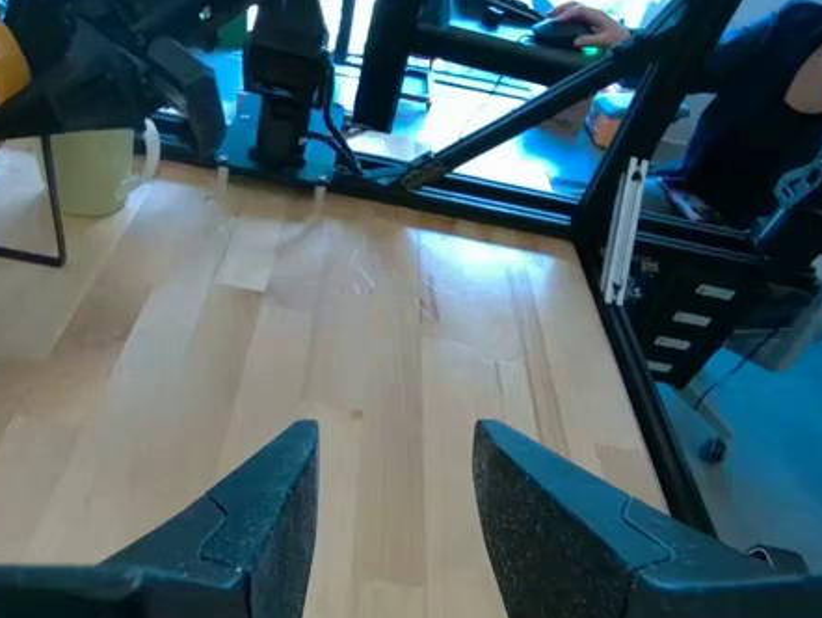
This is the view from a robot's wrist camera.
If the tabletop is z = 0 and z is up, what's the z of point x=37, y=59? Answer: Around 8.1 in
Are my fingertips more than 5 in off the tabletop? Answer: Yep
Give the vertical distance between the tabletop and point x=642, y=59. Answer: Around 8.2 in
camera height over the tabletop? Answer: Around 14.0 in
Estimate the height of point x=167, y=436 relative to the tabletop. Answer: Around 0.0 in
